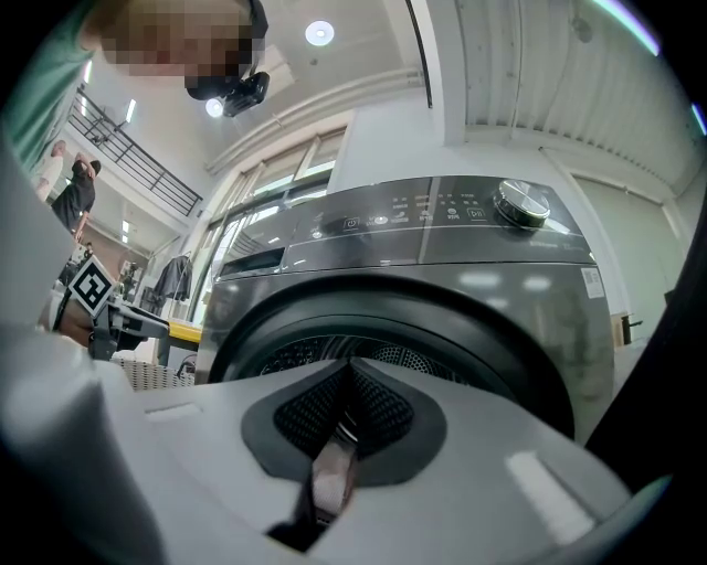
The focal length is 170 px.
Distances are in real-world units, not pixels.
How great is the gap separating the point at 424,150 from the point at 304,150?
2.75 metres

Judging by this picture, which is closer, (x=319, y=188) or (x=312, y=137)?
(x=319, y=188)

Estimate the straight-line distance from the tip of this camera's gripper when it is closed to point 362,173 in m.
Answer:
1.68

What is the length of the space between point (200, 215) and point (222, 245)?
152.9 centimetres

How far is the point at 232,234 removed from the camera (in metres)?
2.53

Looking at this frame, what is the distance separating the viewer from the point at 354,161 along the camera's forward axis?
1.57 metres

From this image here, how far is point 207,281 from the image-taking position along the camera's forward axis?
7.596 feet

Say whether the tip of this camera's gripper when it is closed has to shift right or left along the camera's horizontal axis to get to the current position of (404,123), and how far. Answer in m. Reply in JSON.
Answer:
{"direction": "right", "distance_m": 0.698}

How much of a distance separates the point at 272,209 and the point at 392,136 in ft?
6.48

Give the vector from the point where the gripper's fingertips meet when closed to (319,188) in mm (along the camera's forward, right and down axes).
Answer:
(2044, -424, -1268)

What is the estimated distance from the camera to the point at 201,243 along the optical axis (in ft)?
9.93

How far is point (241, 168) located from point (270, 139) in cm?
123.8

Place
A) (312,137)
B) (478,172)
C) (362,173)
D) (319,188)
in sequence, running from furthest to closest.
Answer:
(312,137)
(319,188)
(362,173)
(478,172)

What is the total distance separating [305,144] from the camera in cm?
310.7

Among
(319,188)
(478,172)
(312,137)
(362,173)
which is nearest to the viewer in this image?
(478,172)

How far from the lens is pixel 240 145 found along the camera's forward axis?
3102 mm

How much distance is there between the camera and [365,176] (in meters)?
1.42

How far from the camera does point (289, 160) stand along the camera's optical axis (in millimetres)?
2999

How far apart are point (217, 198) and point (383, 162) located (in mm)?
4145

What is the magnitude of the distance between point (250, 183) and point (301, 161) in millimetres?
1588

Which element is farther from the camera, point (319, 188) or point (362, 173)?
point (319, 188)

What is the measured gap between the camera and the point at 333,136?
2.90 meters

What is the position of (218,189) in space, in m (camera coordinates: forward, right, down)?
(3.265, -3.325, -2.167)

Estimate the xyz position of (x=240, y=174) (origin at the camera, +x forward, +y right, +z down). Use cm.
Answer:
(372.7, -306.4, -279.5)

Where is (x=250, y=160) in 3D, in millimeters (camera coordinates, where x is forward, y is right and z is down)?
(3403, -2576, -2950)

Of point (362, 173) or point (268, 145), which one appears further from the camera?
point (268, 145)
